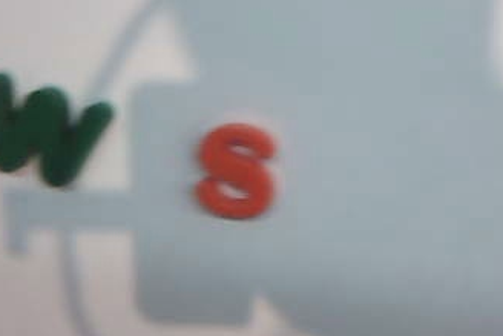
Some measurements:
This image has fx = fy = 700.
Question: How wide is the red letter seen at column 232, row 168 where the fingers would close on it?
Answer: 0.6 in.

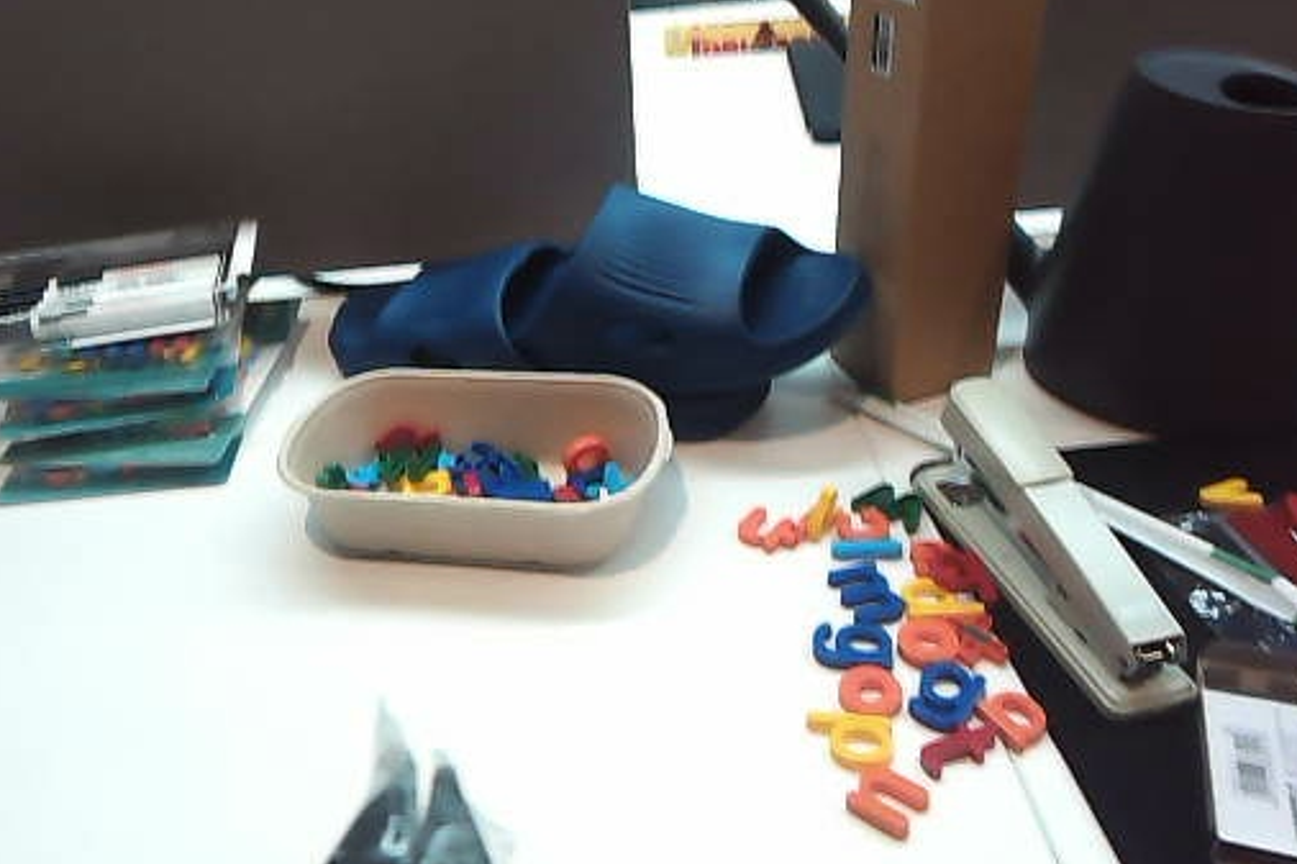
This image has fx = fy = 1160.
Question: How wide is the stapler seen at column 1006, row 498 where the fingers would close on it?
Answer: 2.1 in.

